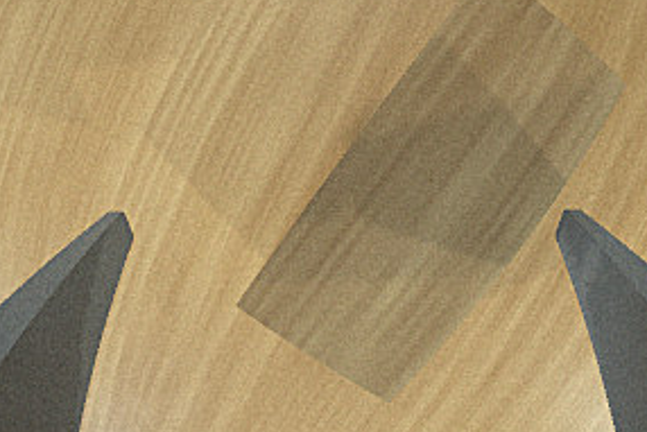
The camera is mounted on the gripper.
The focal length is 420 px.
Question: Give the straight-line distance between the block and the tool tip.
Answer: 0.023 meters.

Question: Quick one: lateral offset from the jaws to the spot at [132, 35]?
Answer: 0.068 meters left.

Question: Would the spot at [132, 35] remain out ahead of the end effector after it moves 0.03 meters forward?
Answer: Yes.

